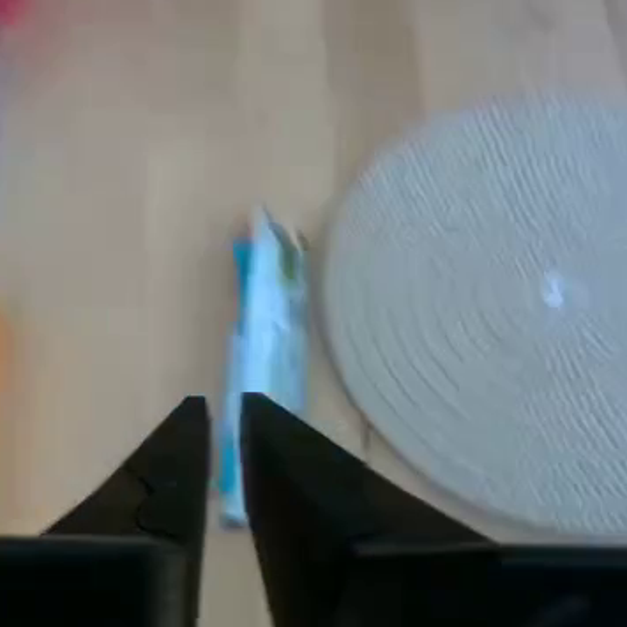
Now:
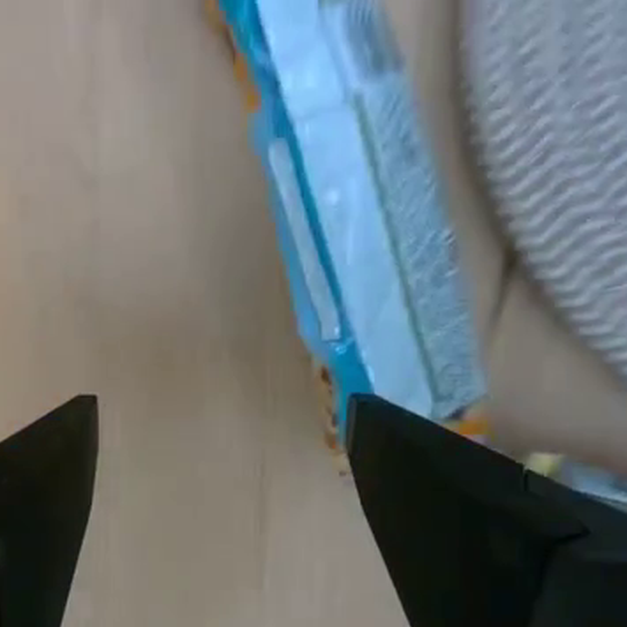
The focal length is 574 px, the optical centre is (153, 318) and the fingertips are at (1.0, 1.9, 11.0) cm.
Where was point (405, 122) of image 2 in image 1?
[296, 348]
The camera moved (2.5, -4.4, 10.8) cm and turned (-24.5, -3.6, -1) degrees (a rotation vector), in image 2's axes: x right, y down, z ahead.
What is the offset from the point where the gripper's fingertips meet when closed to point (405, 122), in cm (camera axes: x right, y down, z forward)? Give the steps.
Same point in image 1: (296, 348)
Lens distortion: small
With the camera's turn undone = (296, 348) rotated by (24.5, 3.6, 1) degrees = (349, 93)
Parallax in x = 349 − 405 = -56 px
Pixels from centre = 349 − 153 = 196 px
Depth = (focal length × move right − pixels from centre × move ahead) ÷ parallax = (574 × 2.5 − 196 × 10.8) ÷ (-56) = (1435 − 2116.8) ÷ (-56) = -681.8 ÷ (-56) = 12.2 cm
Right of the camera = (x − centre x) × depth ÷ focal length = (405 − 153) × 12.2 ÷ 574 = 5.4 cm
Down from the camera = (y − centre y) × depth ÷ focal length = (122 − 318) × 12.2 ÷ 574 = -4.2 cm
Offset = (right, down, depth) − fingertips = (5.4, -4.2, 12.2) − (1.0, 1.9, 11.0) = (4.4, -6.1, 1.2) cm
Would the fingertips close on that exact spot? no
